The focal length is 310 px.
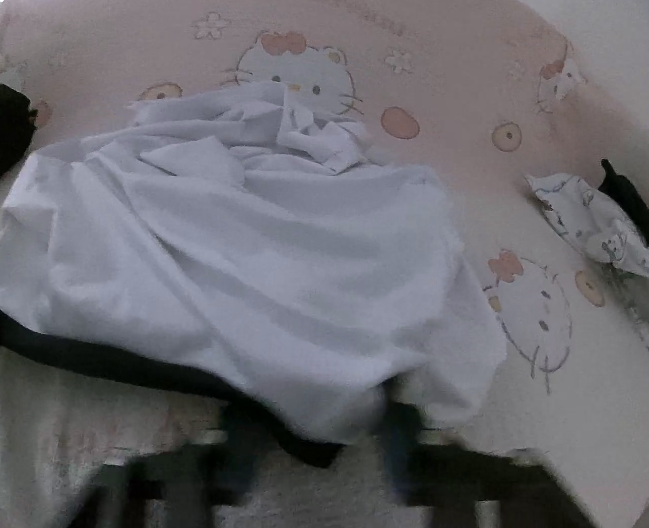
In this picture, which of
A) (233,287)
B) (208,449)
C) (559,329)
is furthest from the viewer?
(559,329)

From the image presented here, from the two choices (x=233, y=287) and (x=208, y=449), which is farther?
(x=233, y=287)

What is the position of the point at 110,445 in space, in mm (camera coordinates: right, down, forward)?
(-87, 70, 87)

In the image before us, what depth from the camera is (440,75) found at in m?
0.398

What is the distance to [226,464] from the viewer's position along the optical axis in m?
0.064

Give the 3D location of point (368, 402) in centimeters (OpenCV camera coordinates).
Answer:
(1.3, 4.0, 8.3)

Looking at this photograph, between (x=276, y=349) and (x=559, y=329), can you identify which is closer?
(x=276, y=349)

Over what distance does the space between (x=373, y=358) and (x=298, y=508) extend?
0.066m

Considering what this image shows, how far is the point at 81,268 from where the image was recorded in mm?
91

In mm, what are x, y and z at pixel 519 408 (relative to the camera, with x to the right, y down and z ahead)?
(110, 78, 134)

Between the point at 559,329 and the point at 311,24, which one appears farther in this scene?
the point at 311,24

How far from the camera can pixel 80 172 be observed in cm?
12.4

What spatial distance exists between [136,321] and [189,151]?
0.412 feet

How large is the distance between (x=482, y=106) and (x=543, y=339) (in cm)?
40.4

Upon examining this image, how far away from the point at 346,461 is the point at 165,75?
43.8 centimetres

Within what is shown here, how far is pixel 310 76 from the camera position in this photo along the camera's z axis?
1.187ft

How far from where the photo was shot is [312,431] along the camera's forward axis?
8.4 centimetres

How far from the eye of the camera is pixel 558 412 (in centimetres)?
13.4

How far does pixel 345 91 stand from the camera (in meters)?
0.376

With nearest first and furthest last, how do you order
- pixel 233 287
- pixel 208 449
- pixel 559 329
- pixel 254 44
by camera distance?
pixel 208 449, pixel 233 287, pixel 559 329, pixel 254 44

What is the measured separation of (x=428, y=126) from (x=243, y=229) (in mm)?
388

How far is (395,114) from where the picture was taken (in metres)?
0.396

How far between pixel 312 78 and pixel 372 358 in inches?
15.42
